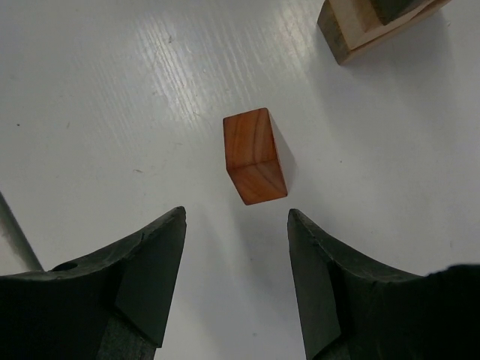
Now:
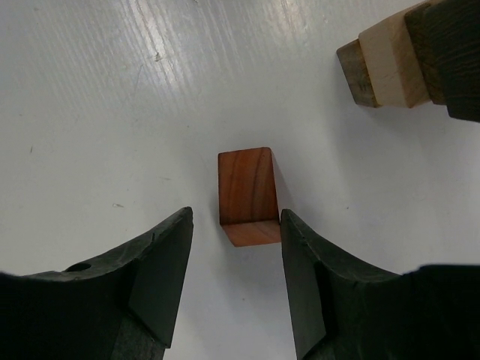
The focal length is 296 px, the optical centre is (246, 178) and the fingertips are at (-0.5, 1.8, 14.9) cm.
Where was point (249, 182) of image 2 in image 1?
[250, 135]
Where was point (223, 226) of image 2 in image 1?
[230, 173]
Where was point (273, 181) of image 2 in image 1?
[271, 132]
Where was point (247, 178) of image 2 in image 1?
[249, 133]
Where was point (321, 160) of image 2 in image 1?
[313, 117]
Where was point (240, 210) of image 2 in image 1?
[243, 156]
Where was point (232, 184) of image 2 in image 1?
[235, 139]
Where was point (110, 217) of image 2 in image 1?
[131, 182]
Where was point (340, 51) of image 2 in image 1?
[319, 19]
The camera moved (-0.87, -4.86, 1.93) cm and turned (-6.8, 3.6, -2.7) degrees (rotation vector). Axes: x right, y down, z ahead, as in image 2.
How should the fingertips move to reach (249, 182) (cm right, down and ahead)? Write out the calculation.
Same point in image 1: (250, 135)
Lens distortion: small
Without the rotation = (250, 135) rotated by (6.8, -3.6, 2.7) degrees = (234, 98)
Disparity in y = 98 - 182 = -84 px
Pixels from centre = 98 - 178 = -80 px
Depth = (focal length · move down - pixels from centre · move ahead) / disparity = (296 · (-4.86) - (-80) · 1.93) / (-84) = (-1438.56 - (-154.4)) / (-84) = -1284.16 / (-84) = 15.3 cm
Right of the camera = (x - centre x) · depth / focal length = (249 - 246) · 15.3 / 296 = 0.2 cm
Down from the camera = (y - centre y) · depth / focal length = (182 - 178) · 15.3 / 296 = 0.2 cm
From the fingertips = (right, down, depth) - fingertips = (0.2, 0.2, 15.3) - (-0.5, 1.8, 14.9) = (0.7, -1.6, 0.4) cm
Would closing now pinch that exact spot? no
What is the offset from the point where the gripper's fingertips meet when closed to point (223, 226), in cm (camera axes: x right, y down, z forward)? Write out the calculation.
Same point in image 1: (230, 173)
Lens distortion: small
Without the rotation = (230, 173) rotated by (6.8, -3.6, 2.7) degrees = (212, 136)
Disparity in y = 136 - 226 = -90 px
Pixels from centre = 136 - 178 = -42 px
Depth = (focal length · move down - pixels from centre · move ahead) / disparity = (296 · (-4.86) - (-42) · 1.93) / (-90) = (-1438.56 - (-81.06)) / (-90) = -1357.5 / (-90) = 15.1 cm
Right of the camera = (x - centre x) · depth / focal length = (223 - 246) · 15.1 / 296 = -1.2 cm
Down from the camera = (y - centre y) · depth / focal length = (226 - 178) · 15.1 / 296 = 2.4 cm
From the fingertips = (right, down, depth) - fingertips = (-1.2, 2.4, 15.1) - (-0.5, 1.8, 14.9) = (-0.7, 0.6, 0.2) cm
Would closing now pinch that exact spot? yes
